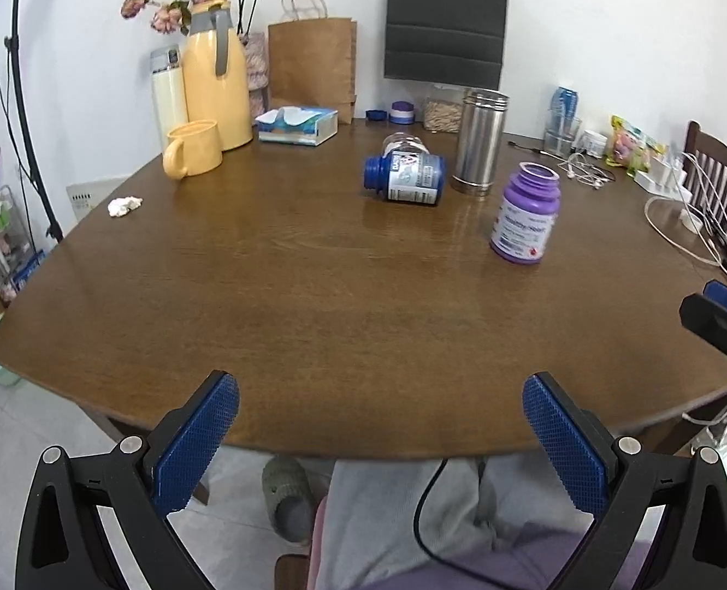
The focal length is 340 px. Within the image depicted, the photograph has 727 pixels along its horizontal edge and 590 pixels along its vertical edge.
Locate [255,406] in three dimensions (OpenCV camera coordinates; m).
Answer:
(-0.073, 0.076, 0.211)

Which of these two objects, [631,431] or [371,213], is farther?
[371,213]

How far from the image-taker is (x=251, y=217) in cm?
38.2

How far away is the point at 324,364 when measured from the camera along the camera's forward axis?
0.24 m

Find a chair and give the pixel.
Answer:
(715, 169)

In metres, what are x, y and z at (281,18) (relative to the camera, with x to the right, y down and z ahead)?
(-0.205, -0.640, 0.572)

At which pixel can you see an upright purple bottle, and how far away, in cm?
(527,213), 29.0 cm

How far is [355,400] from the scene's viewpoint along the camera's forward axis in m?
0.22

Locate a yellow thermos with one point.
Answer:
(216,87)

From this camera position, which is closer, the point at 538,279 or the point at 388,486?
the point at 388,486

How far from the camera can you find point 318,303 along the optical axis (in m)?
0.28

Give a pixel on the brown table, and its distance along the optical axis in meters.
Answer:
(295, 311), 0.276 meters

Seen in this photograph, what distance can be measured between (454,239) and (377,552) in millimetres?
323

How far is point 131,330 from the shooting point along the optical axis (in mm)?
249

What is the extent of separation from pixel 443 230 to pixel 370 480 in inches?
10.85

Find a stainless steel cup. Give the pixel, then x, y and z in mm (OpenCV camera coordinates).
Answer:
(479,142), at (153, -202, 395)

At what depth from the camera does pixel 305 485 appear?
750 millimetres

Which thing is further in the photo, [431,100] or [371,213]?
[431,100]

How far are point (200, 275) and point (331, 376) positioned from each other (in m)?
0.17

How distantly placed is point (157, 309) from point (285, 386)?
15.2cm

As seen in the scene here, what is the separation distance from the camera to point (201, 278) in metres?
0.30

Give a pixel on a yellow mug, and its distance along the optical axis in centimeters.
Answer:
(192, 148), 45.6 centimeters

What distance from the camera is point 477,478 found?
0.933 ft
